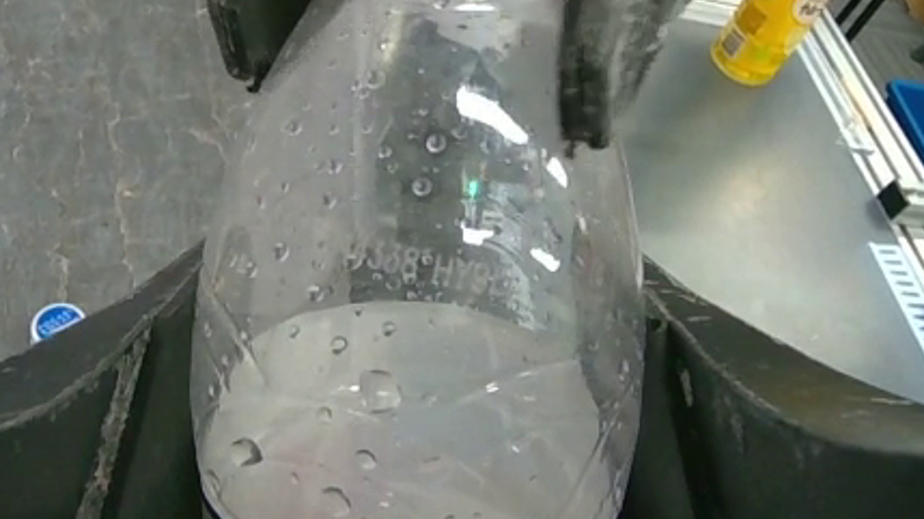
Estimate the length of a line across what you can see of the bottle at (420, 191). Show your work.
Actual size ≈ 4.9 cm
Endpoints: (222, 191), (627, 191)
Size in the image = 627 − 222 = 405 px
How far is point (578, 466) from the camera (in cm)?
9.2
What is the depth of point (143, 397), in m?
0.086
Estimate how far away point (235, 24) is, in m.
0.095
